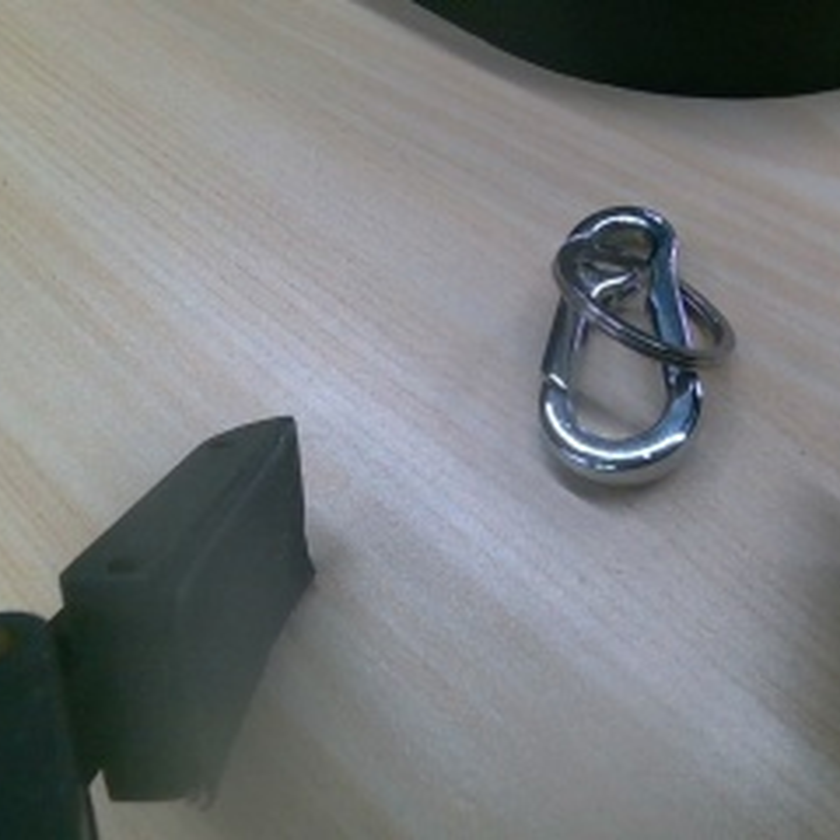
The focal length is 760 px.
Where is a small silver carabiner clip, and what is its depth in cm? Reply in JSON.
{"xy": [617, 253], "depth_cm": 12.8}
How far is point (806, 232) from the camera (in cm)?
13.4
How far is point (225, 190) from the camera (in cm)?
13.9
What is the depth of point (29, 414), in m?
0.116
